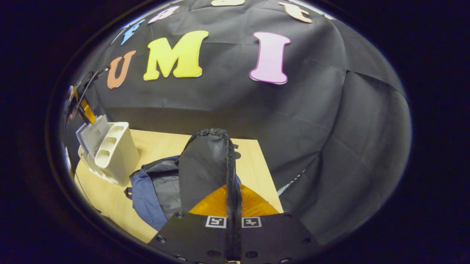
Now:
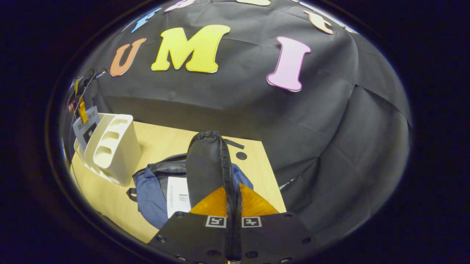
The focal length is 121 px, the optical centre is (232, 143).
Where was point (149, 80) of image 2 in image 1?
[142, 89]
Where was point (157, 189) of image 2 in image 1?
[150, 187]
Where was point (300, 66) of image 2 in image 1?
[282, 58]
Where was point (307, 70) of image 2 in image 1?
[291, 61]
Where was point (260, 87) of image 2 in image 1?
[244, 84]
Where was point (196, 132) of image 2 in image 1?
[191, 134]
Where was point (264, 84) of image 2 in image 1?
[248, 81]
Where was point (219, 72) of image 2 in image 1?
[203, 75]
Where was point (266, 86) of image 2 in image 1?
[250, 82]
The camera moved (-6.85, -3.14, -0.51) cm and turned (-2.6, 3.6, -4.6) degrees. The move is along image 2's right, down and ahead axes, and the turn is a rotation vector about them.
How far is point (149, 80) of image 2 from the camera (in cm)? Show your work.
In image 1: (142, 89)
Lens distortion: too large to triangulate
Depth by eye ≈ 43.1 cm
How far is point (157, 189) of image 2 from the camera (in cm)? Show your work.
In image 1: (150, 187)
Lens distortion: too large to triangulate
Depth by eye ≈ 30.0 cm
